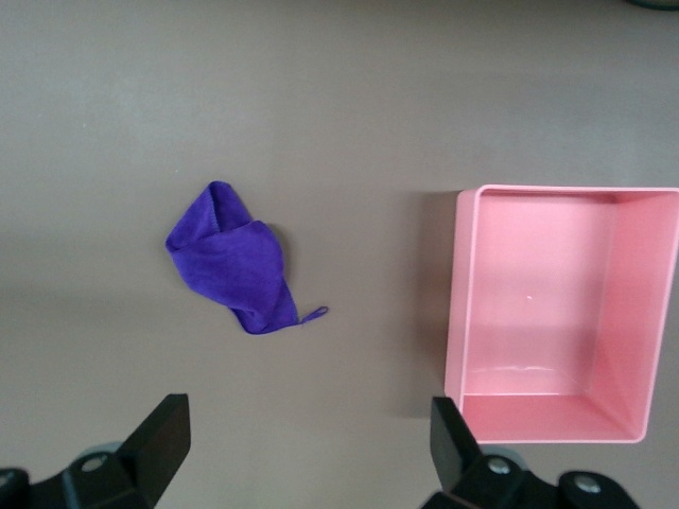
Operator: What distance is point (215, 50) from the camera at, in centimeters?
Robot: 51.2
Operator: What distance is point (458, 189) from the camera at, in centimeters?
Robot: 55.2
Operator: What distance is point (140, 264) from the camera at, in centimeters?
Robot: 56.3
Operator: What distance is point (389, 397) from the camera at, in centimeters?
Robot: 61.0
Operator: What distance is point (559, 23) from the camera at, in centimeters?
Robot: 51.5
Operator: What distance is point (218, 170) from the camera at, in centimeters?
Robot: 54.1
